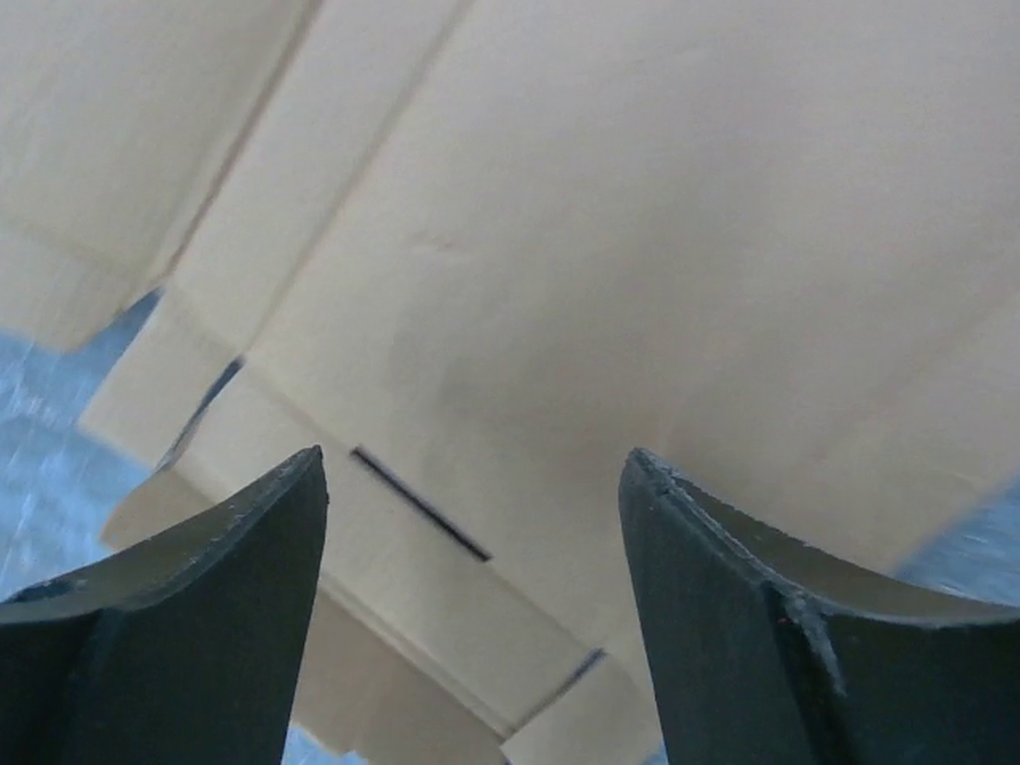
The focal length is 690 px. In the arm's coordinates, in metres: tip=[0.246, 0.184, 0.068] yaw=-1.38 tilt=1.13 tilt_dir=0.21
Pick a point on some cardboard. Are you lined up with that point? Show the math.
Cardboard: pixel (24, 126)
Going straight down, the gripper lands at: (482, 488)
Error right in the picture ≈ -0.109 m
Error up in the picture ≈ 0.082 m
Picture right, in the arm's axes = (cos(yaw), sin(yaw)) = (cos(-1.38), sin(-1.38)) = (0.190, -0.982)
Picture up, in the arm's axes = (-sin(yaw), cos(yaw)) = (0.982, 0.190)
Move = error right × picture right + error up × picture up = -0.109 × (0.190, -0.982) + 0.082 × (0.982, 0.190) = (0.060, 0.123) m
Target = tip + move = (0.246, 0.184) + (0.060, 0.123) = (0.306, 0.307) m
Distance to move = √(0.060² + 0.123²) = 0.137 m
Lined up (within 0.02 m)? 0.137 ≥ 0.02, so no
